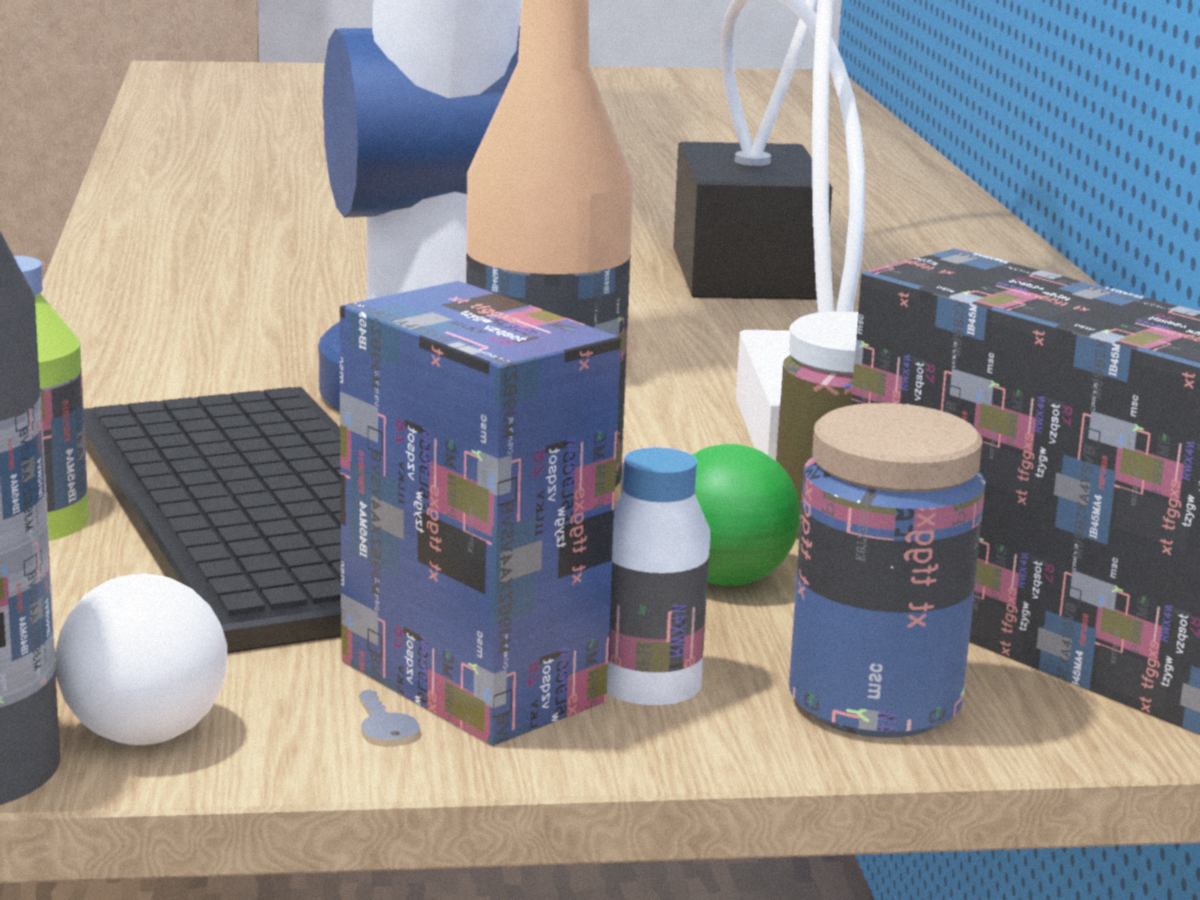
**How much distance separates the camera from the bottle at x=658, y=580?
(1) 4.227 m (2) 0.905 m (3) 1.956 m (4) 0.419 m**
2

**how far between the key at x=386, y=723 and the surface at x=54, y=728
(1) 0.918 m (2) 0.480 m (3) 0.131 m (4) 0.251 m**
3

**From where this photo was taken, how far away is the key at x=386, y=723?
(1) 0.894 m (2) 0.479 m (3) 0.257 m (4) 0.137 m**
1

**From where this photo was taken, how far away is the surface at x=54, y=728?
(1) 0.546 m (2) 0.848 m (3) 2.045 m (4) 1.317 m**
2

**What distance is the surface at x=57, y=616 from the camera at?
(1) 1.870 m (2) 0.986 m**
2

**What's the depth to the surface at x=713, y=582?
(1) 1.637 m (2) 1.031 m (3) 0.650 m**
2

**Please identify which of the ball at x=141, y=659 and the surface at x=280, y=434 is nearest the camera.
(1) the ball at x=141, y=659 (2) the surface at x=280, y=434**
1

